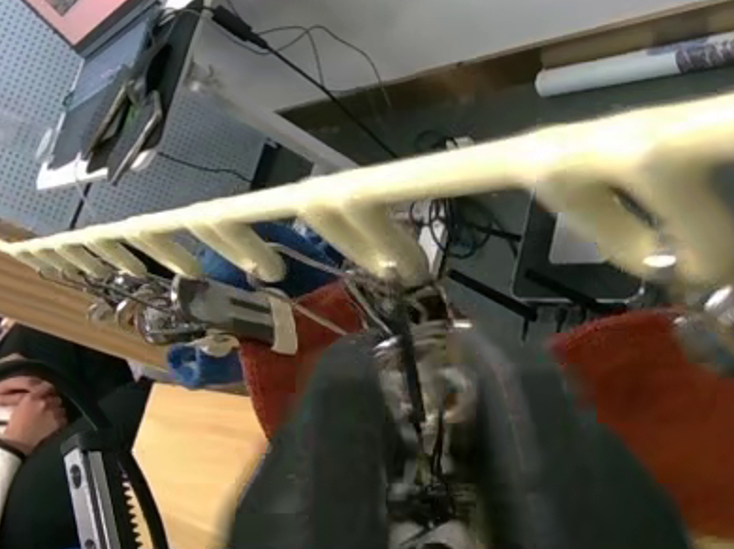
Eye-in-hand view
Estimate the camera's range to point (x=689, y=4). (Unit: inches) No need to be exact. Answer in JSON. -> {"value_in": 45}
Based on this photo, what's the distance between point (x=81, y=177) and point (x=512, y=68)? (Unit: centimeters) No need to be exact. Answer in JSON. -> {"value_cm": 84}
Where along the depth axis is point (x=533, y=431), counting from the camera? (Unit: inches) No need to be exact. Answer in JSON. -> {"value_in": 3}
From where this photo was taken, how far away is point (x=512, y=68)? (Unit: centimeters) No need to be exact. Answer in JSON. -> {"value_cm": 145}
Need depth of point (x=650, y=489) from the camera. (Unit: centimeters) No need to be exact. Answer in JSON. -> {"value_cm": 7}
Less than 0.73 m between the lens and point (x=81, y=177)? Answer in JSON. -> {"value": false}
